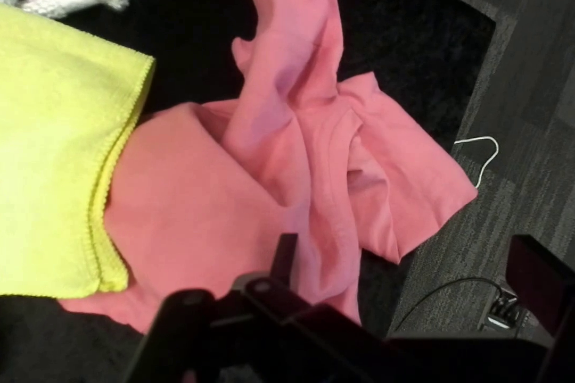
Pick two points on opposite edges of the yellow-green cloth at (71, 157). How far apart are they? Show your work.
True size ~ 15.3 cm
Edge pixels: (71, 28), (71, 297)
Size in pixels = 297 - 28 = 269 px
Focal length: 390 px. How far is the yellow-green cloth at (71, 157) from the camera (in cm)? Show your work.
Distance from the camera = focal length * true size / size in pixels = 390 * 15.3 / 269 = 22.2 cm
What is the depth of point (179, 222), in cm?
18.2
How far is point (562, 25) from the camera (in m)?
1.40
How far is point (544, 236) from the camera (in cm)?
135.0
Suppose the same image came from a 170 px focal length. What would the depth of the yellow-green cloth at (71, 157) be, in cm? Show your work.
Distance from the camera = focal length * true size / size in pixels = 170 * 15.3 / 269 = 9.7 cm
